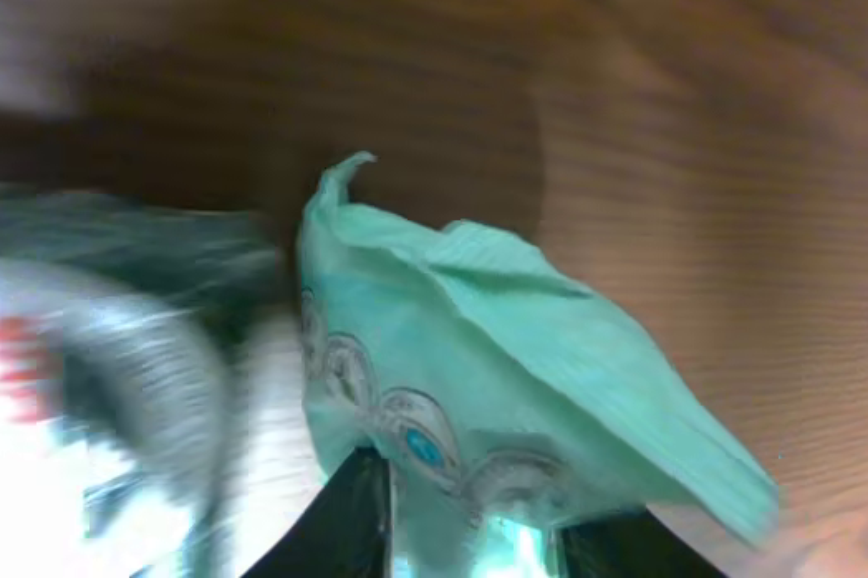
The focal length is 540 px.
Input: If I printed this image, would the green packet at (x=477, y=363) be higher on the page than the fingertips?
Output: Yes
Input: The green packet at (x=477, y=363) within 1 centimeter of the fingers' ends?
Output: No
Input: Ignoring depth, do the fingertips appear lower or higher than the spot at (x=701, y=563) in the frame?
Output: Higher
